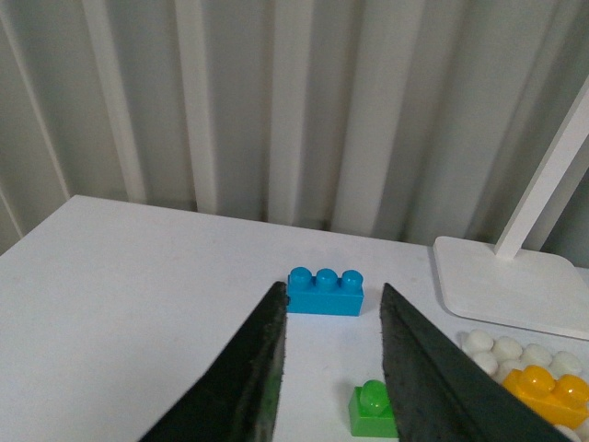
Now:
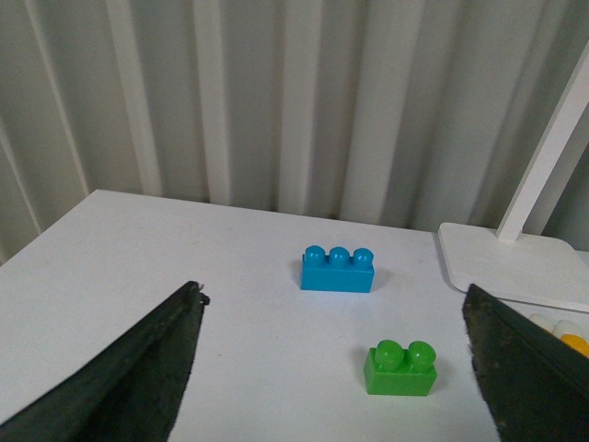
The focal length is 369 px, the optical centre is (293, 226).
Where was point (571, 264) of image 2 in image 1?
[572, 284]
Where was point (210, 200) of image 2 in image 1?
[196, 206]
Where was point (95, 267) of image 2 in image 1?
[68, 285]
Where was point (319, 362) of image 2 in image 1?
[301, 398]
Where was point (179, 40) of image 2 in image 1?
[159, 38]
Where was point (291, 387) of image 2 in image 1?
hidden
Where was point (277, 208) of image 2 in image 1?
[266, 215]
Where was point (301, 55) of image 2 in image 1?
[290, 57]
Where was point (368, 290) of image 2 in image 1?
[357, 313]
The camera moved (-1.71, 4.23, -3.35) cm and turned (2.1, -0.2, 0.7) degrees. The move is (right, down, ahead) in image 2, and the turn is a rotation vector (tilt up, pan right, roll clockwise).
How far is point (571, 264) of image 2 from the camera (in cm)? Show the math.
Same point in image 1: (572, 284)
Lens distortion: small
Without the rotation = (572, 284) rotated by (-2.1, 0.2, -0.7) degrees = (577, 295)
Shift in y = 295 - 264 = 31 px
Pixels from centre = 295 - 226 = 69 px
Depth = (focal length * move down - pixels from centre * move ahead) / shift = (369 * 4.23 - 69 * (-3.35)) / 31 = (1560.87 - (-231.15)) / 31 = 1792.02 / 31 = 57.8 cm
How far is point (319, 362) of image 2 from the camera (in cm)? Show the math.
Same point in image 1: (301, 398)
Lens distortion: small
Without the rotation = (301, 398) rotated by (-2.1, 0.2, -0.7) degrees = (305, 415)
Shift in y = 415 - 362 = 53 px
Pixels from centre = 415 - 226 = 189 px
Depth = (focal length * move down - pixels from centre * move ahead) / shift = (369 * 4.23 - 189 * (-3.35)) / 53 = (1560.87 - (-633.15)) / 53 = 2194.02 / 53 = 41.4 cm
